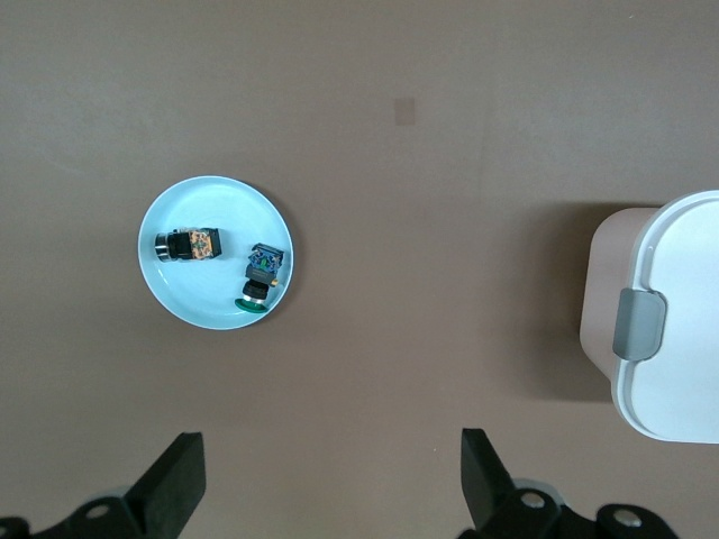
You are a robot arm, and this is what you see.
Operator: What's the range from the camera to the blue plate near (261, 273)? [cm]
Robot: 50.6 cm
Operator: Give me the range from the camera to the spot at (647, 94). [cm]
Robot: 48.3 cm
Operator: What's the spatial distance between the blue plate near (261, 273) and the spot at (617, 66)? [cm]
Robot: 46.1 cm
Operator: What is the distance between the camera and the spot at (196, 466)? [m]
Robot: 0.144 m
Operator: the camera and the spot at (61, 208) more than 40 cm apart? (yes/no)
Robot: Yes
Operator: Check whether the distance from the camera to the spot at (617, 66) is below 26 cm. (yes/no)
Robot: No
